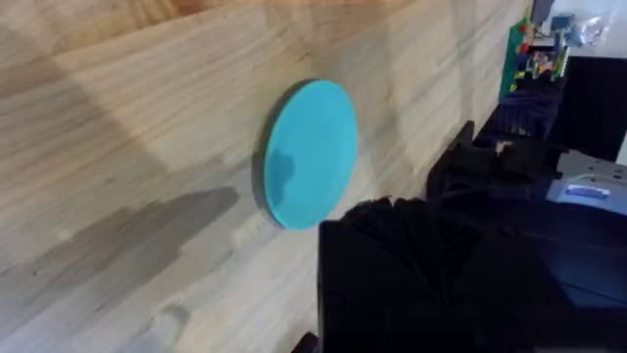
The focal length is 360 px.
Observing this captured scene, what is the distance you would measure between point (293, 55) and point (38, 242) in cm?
17.4

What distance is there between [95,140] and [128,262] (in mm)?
63

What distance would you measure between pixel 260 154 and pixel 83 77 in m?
0.112

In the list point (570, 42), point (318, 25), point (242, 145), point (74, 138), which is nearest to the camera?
point (74, 138)

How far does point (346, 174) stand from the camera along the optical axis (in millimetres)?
317

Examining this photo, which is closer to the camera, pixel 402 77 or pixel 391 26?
pixel 391 26

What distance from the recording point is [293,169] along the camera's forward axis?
0.259 meters

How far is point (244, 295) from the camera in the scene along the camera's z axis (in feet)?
0.842

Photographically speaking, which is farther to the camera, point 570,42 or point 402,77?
point 570,42

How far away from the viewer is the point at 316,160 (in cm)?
28.1

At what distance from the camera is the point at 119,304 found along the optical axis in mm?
179

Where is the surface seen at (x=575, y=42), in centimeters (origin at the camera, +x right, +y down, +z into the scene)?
(142.7, -74.0, 192.1)

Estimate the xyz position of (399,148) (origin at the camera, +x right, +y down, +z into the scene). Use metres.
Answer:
(0.105, -0.037, 0.424)

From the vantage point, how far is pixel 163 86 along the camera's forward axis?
0.170 meters

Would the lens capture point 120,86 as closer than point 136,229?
Yes

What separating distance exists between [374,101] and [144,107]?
0.760 ft

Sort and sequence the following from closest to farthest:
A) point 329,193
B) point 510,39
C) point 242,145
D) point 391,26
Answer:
point 242,145
point 329,193
point 391,26
point 510,39

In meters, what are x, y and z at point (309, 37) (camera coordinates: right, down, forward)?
(-0.001, -0.098, 0.247)

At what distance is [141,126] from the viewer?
167 millimetres

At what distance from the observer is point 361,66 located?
1.024 ft

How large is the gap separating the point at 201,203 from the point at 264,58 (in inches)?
3.74

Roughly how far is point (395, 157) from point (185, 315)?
289 millimetres

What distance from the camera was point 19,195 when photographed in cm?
13.5
